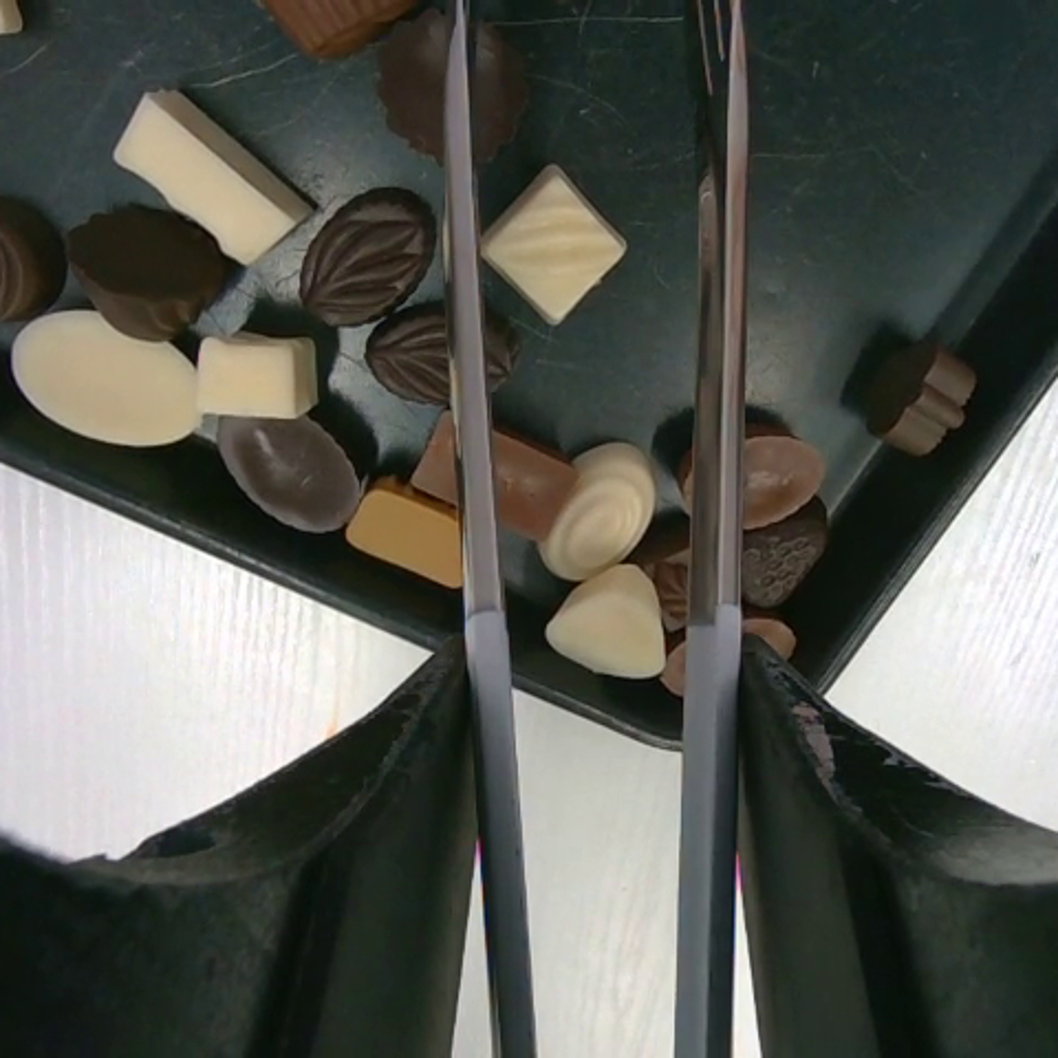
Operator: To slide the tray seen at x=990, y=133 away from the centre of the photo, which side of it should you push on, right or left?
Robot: left
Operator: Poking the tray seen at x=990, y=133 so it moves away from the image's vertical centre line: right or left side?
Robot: left
